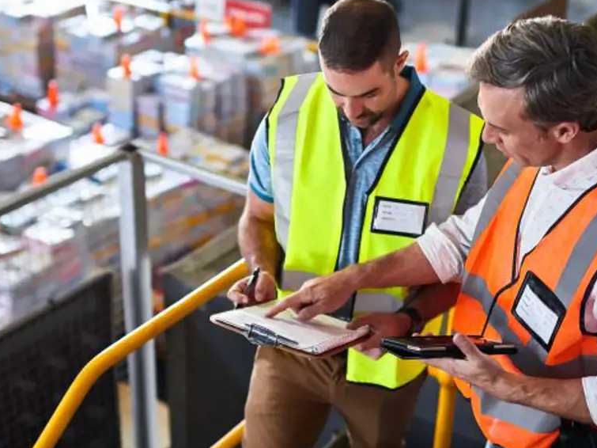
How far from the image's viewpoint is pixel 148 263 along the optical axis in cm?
391

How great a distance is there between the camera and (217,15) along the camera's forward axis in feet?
25.7

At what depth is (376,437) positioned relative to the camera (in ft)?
8.73

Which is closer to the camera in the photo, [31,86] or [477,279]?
[477,279]

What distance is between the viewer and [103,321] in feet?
13.7

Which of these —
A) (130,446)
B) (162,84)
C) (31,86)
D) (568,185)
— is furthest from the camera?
(31,86)

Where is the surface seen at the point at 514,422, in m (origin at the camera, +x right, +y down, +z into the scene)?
(0.48, 0.44, 2.13)

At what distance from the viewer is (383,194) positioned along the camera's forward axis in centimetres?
246

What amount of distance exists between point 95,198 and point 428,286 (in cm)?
336

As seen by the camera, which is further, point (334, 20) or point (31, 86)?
point (31, 86)

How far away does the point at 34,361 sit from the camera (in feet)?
12.6

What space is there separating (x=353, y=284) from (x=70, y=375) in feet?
6.78

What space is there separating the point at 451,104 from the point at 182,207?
3.29 metres

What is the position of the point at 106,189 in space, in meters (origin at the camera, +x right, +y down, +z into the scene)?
(-1.13, -0.20, 5.67)

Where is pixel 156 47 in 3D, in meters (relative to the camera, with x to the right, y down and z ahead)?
(-1.19, -1.47, 8.10)

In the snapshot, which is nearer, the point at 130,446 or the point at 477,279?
the point at 477,279

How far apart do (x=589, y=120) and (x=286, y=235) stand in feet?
3.32

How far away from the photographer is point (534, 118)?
1865 millimetres

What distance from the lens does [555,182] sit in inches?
77.4

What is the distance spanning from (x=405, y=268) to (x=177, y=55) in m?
5.83

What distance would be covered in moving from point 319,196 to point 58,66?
6012 millimetres

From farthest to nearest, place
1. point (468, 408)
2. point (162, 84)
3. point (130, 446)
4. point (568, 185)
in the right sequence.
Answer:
point (162, 84) → point (130, 446) → point (468, 408) → point (568, 185)

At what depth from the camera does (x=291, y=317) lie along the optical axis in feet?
7.90
